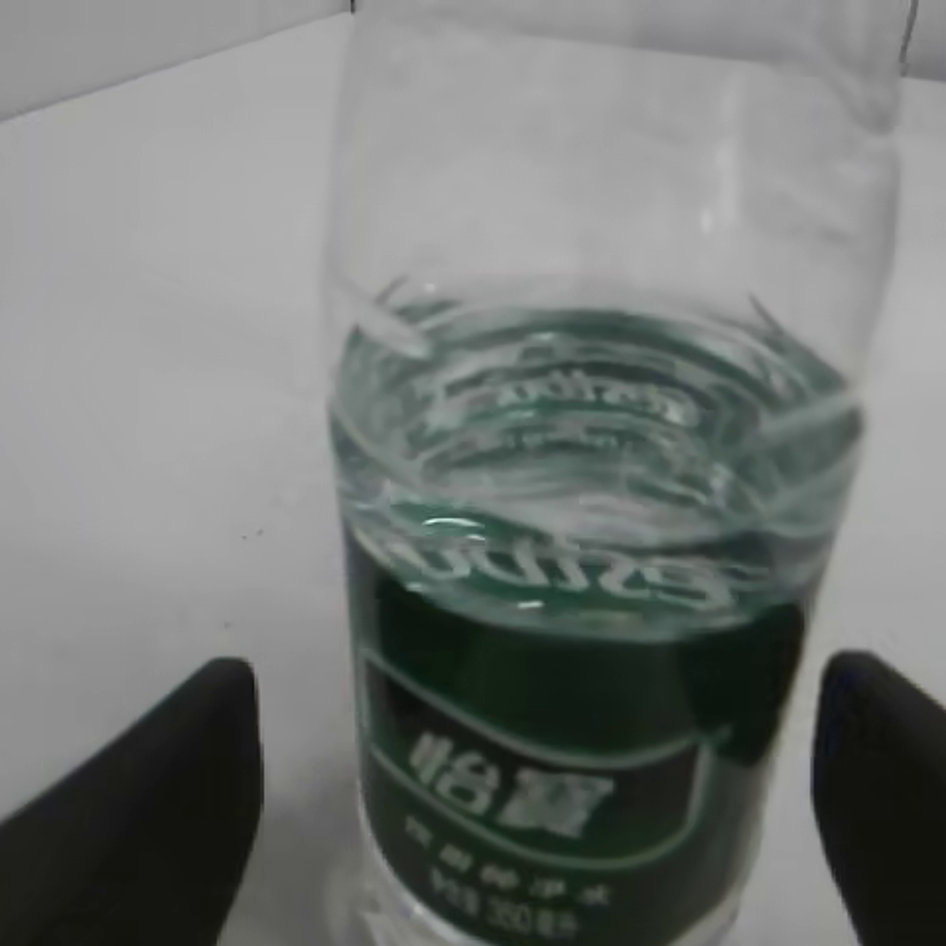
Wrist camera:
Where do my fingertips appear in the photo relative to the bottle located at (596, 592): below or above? Below.
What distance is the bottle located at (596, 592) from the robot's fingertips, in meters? Roughly 0.034 m.
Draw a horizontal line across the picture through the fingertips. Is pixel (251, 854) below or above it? Below.
